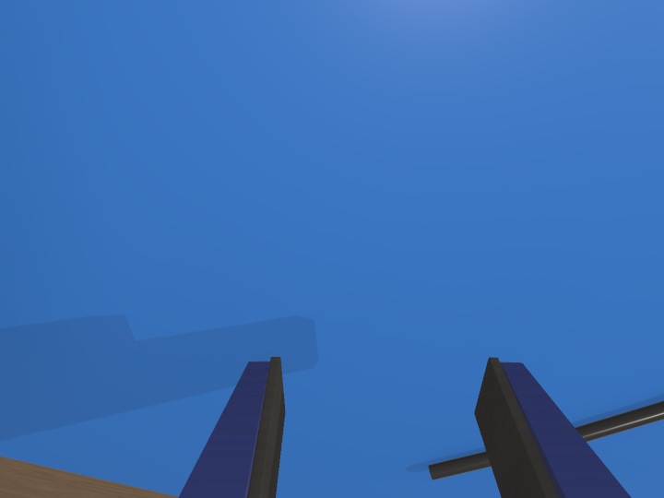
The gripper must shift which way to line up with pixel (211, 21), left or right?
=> Pixel (211, 21)? left.
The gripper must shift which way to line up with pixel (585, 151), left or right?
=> Pixel (585, 151)? right.
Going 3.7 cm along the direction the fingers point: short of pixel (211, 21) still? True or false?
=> False.
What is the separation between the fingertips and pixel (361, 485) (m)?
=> 0.074 m from the fingertips.
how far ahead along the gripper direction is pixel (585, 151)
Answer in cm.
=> I'd say 2.5 cm.
